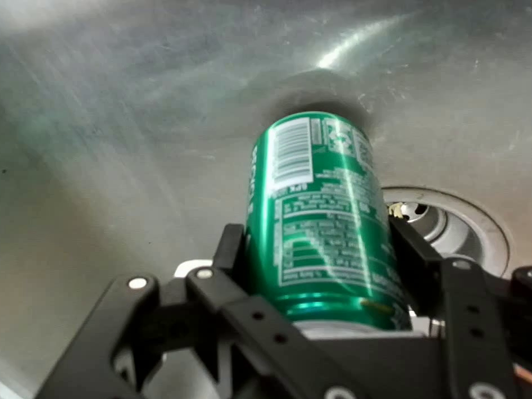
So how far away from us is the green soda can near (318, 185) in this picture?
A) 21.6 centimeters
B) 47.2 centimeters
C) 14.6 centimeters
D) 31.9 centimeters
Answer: C
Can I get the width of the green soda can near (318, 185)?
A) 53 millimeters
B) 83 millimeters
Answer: A
